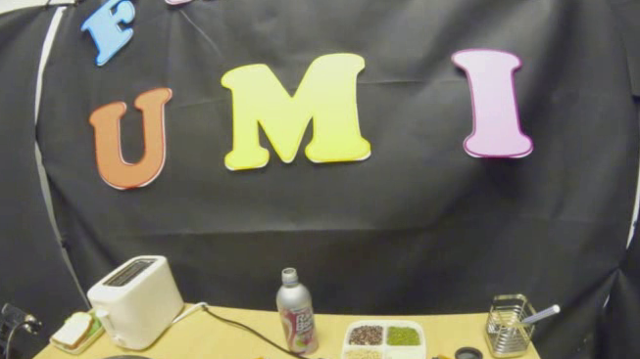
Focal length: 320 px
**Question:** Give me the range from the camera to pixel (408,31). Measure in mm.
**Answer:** 667 millimeters.

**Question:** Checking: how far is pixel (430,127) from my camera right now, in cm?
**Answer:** 67.0 centimeters.

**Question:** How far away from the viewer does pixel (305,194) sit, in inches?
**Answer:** 29.2 inches.

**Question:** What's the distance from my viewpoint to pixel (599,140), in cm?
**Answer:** 55.9 centimeters.

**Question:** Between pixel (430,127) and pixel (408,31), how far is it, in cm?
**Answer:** 28.1 centimeters.

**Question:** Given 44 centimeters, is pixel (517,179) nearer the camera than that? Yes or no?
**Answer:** No.

